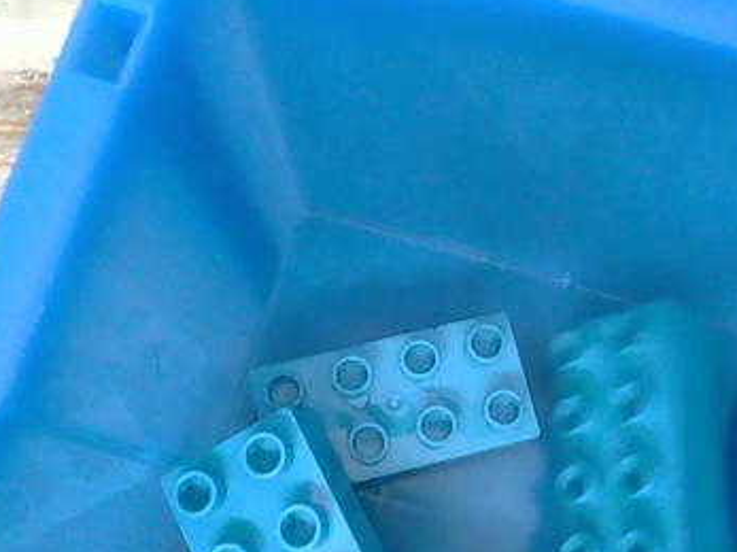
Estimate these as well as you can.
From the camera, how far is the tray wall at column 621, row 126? 5.6 in
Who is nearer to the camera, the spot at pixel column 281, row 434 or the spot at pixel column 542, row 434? the spot at pixel column 281, row 434
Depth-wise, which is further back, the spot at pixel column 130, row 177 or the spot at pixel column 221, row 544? the spot at pixel column 221, row 544
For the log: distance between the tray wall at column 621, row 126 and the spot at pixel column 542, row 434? 3.7 in
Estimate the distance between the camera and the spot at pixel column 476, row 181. 7.1 in
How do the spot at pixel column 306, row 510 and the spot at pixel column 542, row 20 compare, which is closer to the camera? the spot at pixel column 542, row 20
